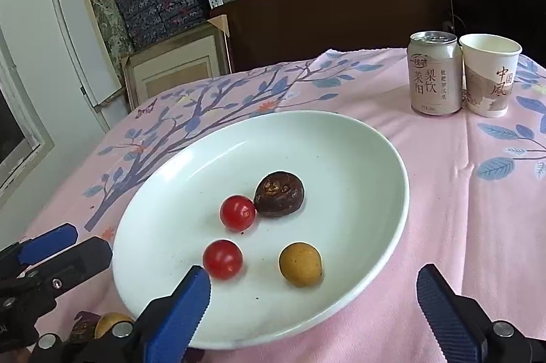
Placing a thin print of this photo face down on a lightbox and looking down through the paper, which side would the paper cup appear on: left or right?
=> Left.
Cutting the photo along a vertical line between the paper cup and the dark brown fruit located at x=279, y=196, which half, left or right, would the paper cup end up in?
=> Right.
